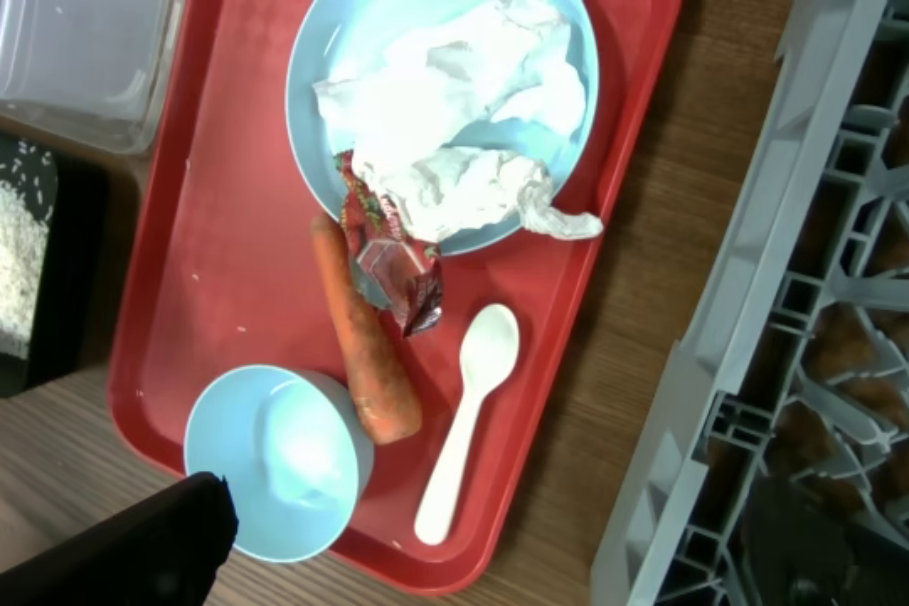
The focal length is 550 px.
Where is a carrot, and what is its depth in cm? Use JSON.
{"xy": [379, 384], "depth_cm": 31.1}
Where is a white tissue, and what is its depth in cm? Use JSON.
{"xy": [468, 186], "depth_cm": 28.5}
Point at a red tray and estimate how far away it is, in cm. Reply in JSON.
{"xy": [223, 312], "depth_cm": 37.6}
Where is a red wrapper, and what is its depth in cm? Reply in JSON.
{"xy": [394, 258], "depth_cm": 30.5}
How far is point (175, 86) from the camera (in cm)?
35.9
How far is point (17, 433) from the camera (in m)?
0.440
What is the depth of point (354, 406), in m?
0.322
